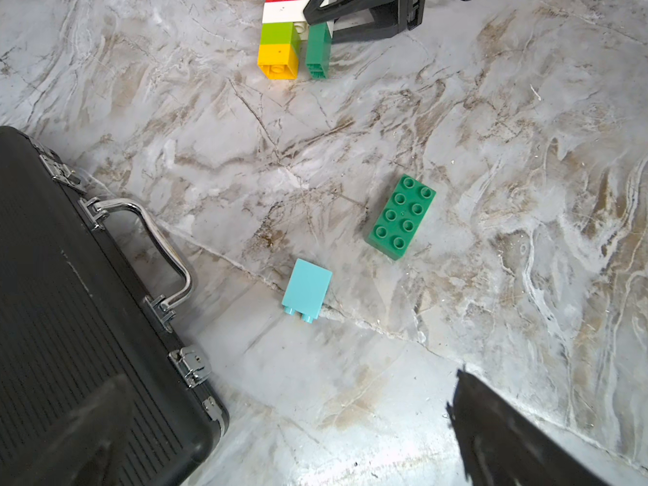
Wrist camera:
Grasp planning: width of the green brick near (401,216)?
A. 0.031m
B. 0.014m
A.
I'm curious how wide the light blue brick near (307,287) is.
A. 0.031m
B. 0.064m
A.
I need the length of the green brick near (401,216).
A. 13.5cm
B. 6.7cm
B.
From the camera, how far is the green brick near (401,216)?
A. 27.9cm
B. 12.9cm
A.
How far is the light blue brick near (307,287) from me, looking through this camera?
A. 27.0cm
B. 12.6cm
A.
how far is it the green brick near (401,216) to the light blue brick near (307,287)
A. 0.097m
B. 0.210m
A.
